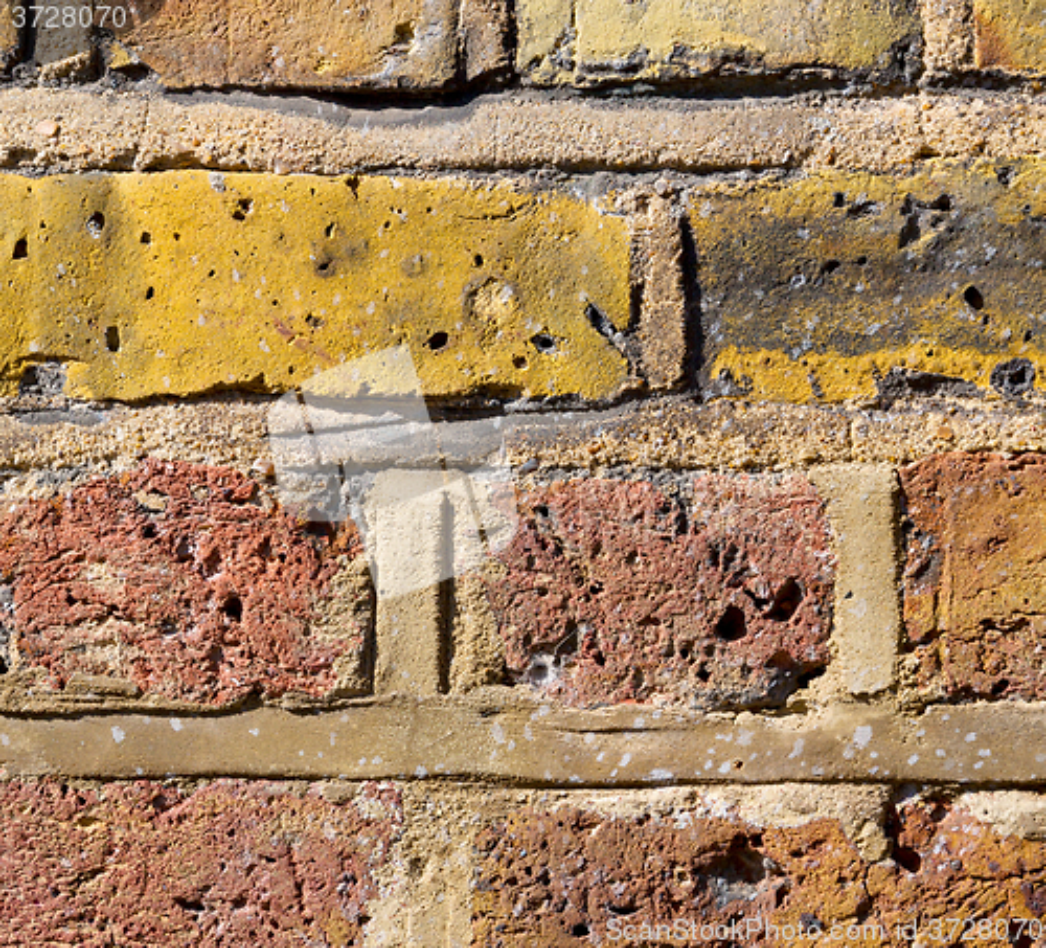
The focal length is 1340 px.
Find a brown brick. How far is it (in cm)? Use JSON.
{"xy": [668, 589], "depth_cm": 40.1}
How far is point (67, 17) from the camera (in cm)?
41.7
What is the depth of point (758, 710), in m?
0.403
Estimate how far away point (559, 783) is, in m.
0.403
